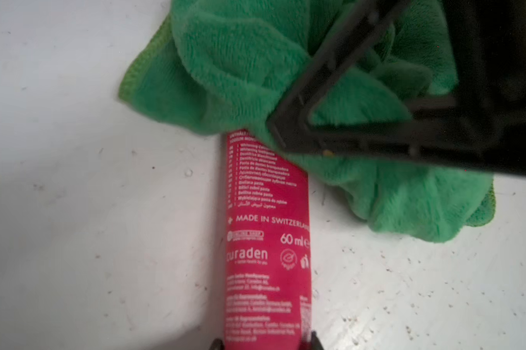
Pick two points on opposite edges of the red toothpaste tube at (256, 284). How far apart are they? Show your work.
Real size ≈ 3.1 cm
Endpoints: (225, 284), (310, 284)
Apparent size = 310 − 225 = 85 px
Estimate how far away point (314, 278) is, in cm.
11.5
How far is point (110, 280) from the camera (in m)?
0.096
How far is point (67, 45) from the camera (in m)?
0.119
